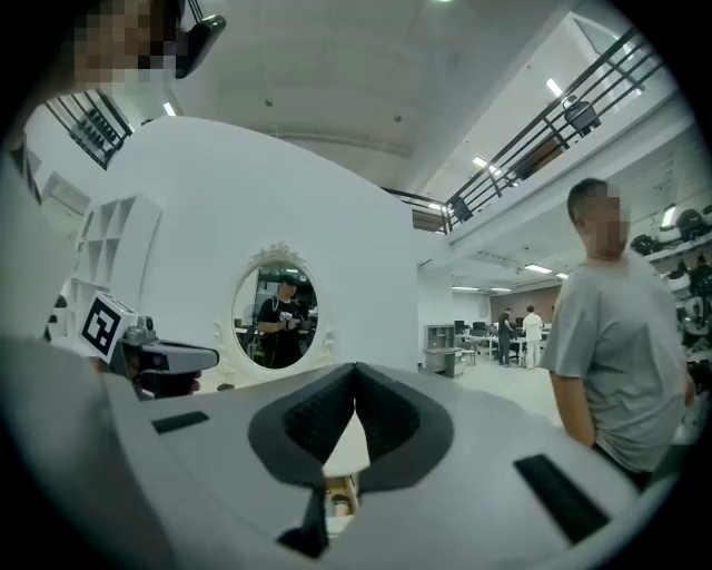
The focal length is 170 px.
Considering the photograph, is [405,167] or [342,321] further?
[405,167]

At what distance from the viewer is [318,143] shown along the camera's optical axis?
146.03 inches

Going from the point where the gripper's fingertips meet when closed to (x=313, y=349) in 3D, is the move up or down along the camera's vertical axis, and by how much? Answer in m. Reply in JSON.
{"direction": "down", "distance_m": 0.274}

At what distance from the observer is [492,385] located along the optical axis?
236.7 centimetres

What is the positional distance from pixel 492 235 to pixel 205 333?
10.748ft

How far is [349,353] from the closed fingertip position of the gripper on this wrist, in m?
0.801

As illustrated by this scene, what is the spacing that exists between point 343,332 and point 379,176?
5.336m

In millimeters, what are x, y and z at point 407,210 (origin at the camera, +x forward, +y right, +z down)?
(1133, 378, -525)

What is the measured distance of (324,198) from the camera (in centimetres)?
97.1

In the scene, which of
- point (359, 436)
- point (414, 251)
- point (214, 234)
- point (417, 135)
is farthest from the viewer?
point (417, 135)

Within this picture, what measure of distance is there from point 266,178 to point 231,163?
0.356 metres

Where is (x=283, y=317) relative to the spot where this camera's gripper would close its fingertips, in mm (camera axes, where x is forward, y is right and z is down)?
(721, -370, 127)

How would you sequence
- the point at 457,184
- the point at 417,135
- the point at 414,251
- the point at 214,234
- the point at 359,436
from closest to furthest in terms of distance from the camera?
the point at 359,436, the point at 214,234, the point at 414,251, the point at 417,135, the point at 457,184

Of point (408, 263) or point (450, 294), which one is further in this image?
point (450, 294)

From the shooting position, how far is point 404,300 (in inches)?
38.78

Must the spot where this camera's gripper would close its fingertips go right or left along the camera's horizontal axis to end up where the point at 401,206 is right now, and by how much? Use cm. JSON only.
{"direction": "right", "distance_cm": 33.4}

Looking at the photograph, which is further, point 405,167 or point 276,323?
point 405,167

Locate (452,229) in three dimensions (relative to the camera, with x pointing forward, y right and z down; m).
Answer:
(3.046, 1.958, -1.084)

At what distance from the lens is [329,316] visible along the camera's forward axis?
0.849m

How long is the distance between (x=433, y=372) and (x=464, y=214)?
3.475m

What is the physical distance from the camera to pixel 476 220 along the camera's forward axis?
2253 mm

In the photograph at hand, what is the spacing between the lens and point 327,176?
3.342 feet

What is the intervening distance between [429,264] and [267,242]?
3.560 meters

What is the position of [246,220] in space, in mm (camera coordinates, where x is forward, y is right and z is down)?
(826, -620, -355)

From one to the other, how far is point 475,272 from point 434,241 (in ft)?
6.410

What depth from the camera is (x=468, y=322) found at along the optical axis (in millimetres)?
4516

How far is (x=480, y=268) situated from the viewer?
3671 millimetres
